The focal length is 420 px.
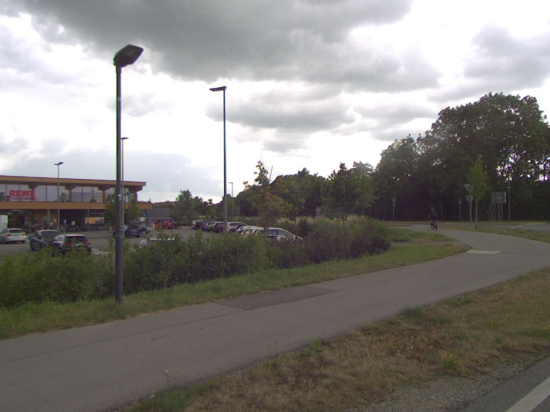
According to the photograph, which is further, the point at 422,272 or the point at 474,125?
the point at 474,125

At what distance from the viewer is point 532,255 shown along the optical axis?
12.8 meters

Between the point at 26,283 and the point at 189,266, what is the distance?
4034mm

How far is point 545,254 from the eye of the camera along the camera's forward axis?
1281cm

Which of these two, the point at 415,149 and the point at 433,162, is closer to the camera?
the point at 433,162

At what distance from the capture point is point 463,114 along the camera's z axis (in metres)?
58.4

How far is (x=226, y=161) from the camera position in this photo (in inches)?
779

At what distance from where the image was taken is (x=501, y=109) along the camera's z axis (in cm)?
5550

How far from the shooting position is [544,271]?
31.2ft

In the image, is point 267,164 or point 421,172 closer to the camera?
point 267,164

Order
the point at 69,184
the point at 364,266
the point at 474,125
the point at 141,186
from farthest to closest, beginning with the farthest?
the point at 141,186
the point at 69,184
the point at 474,125
the point at 364,266

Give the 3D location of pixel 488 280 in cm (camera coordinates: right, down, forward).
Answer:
(429, 144, 855)

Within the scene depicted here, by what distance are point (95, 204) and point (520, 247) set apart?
62386 mm

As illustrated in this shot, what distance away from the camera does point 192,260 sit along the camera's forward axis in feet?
38.6

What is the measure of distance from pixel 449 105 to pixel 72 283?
196 feet

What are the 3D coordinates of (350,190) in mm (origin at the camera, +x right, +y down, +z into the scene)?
(5529, -1094, 31128)

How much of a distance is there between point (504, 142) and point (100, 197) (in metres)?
62.8

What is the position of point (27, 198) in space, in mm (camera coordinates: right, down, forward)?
(-33658, -939, 57170)

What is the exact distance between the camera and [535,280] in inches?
320

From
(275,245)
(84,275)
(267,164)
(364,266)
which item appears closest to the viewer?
(84,275)

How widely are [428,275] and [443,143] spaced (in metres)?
61.9

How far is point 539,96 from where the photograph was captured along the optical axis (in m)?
54.4

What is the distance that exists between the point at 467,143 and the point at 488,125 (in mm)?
6880
